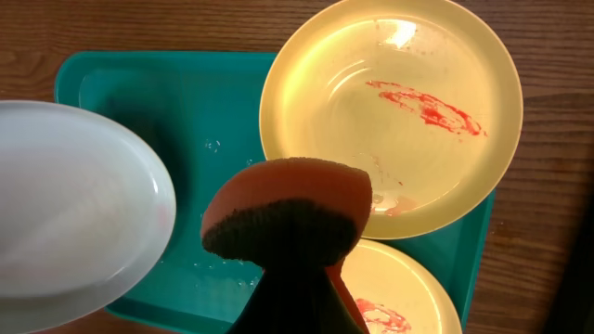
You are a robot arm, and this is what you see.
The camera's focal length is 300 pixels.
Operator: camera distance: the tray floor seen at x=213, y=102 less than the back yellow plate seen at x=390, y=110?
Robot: No
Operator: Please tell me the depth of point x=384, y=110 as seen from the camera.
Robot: 23.6 cm
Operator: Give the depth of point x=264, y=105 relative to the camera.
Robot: 23.9 cm
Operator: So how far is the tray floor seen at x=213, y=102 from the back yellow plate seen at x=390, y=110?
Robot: 15.7 cm
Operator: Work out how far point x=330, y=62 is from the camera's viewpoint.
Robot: 23.1 cm
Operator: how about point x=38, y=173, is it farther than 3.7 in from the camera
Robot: Yes
